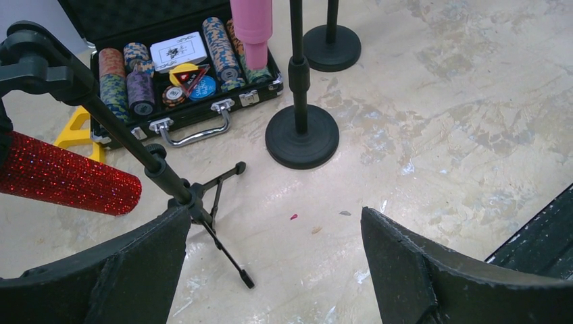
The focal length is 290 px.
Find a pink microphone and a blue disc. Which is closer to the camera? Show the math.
Pink microphone: at (257, 23), depth ≈ 22.6 cm
Blue disc: at (205, 88), depth ≈ 47.6 cm
Comparison: 22.6 < 47.6
Answer: pink microphone
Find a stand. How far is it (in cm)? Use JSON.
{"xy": [333, 47], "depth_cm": 50.8}
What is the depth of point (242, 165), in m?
0.407
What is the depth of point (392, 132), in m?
0.433
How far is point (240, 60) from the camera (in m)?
0.479
